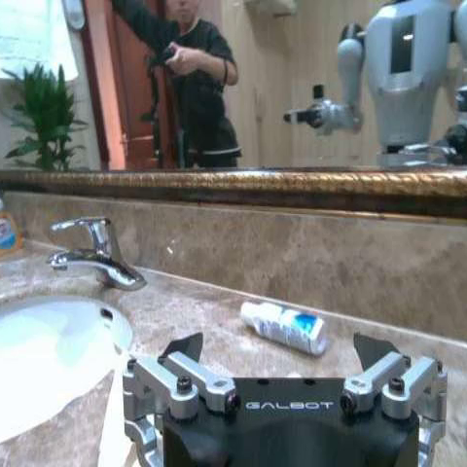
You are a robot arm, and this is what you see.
How much length does the tube have? A rough figure will do. Tell me briefly.
Probably 14 cm.
Depth to the tube, please. A rough figure will do. Answer in a sentence.
The depth is 45 cm.
How far off is the tap from whoever took this picture? A rough figure will do. Tell me briefly.
Estimated at 66 cm.
